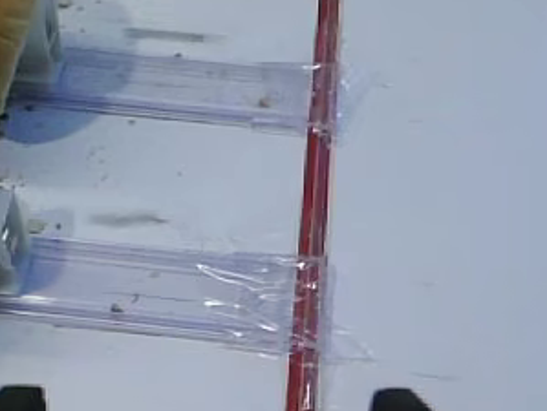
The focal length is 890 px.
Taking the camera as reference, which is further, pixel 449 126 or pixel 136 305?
pixel 449 126

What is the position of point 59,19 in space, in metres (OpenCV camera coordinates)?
(-0.095, -0.083, 0.391)

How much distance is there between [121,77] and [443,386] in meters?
0.180

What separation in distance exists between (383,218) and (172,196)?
8.0 centimetres

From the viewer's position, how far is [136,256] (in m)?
0.319

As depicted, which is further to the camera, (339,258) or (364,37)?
(364,37)

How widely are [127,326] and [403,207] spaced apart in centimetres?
11.5

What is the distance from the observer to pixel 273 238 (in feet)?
1.079

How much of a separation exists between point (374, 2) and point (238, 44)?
69mm

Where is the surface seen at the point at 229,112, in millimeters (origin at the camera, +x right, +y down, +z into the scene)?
(-18, -38, 365)

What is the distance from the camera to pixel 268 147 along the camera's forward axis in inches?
14.00

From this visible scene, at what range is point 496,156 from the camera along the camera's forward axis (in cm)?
36.2

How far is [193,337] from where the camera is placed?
301 millimetres

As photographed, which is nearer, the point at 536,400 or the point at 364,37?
the point at 536,400

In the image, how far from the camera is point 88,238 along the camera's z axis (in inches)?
12.66

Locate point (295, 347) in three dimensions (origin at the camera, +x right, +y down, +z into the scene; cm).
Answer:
(0.7, 4.8, 30.2)

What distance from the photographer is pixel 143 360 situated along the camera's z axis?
29.4cm

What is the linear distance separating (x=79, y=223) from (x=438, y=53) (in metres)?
0.175

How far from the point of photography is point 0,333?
0.968 feet

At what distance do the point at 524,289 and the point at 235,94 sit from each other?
0.138 meters

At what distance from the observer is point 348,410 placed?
291 mm
